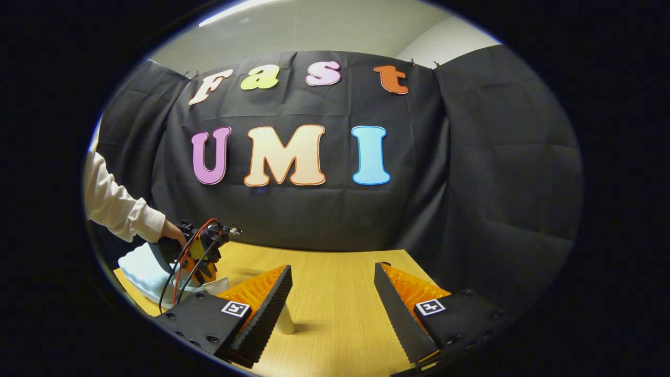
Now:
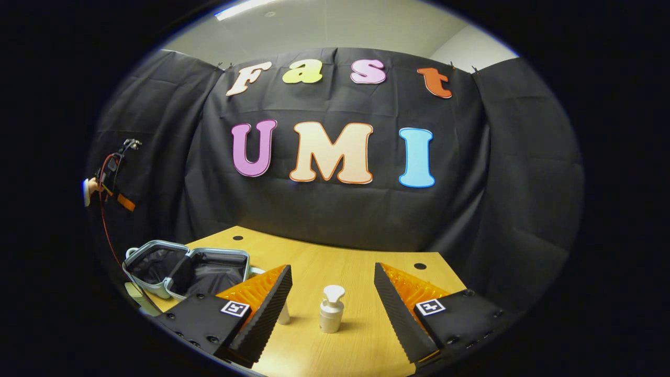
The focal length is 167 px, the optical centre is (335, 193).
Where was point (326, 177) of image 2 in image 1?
[279, 180]
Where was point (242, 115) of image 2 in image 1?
[201, 124]
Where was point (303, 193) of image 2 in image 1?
[259, 198]
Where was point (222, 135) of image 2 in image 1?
[184, 145]
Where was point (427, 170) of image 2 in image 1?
[381, 167]
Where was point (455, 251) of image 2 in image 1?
[422, 247]
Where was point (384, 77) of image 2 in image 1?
[339, 77]
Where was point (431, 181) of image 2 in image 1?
[386, 177]
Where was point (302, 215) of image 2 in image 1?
[259, 220]
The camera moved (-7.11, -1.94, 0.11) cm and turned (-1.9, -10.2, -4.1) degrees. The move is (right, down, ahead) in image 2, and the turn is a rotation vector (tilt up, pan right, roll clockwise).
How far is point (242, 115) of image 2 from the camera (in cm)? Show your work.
Match in image 1: (201, 124)
Lens distortion: too large to triangulate
Depth: about 73.8 cm
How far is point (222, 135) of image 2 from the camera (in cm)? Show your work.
Match in image 1: (184, 145)
Lens distortion: too large to triangulate
Depth: about 76.0 cm
